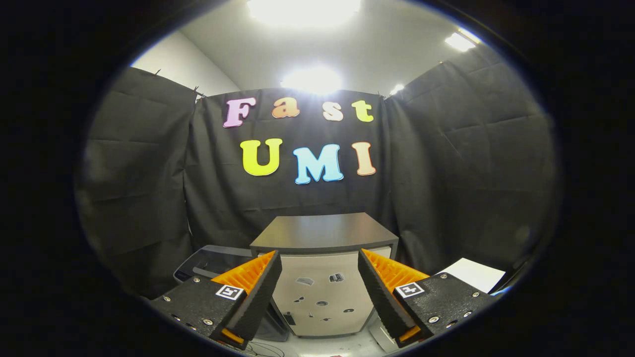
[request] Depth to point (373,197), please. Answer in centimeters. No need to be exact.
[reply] 120
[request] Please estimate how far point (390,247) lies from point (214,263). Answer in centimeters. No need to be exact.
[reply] 73
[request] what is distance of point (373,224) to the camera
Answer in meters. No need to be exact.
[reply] 0.46
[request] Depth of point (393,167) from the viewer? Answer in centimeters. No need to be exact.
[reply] 123
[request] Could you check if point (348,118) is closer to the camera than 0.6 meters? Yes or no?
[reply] no
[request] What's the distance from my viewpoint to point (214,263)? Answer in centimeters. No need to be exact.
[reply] 54
